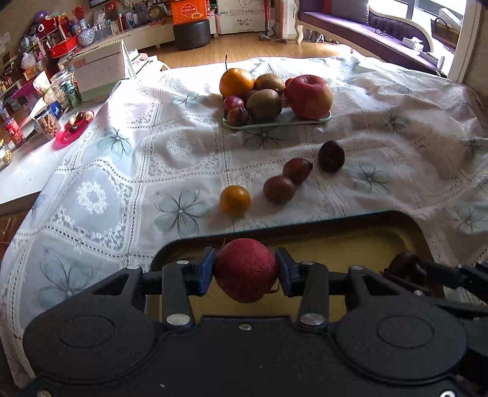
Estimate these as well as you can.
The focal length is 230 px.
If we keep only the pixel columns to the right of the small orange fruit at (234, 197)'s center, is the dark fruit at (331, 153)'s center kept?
yes
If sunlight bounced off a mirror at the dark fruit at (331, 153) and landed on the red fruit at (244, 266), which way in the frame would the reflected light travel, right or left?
left
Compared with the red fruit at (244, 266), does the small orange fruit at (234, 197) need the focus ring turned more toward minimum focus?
no
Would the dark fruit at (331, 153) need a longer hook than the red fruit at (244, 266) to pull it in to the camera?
yes
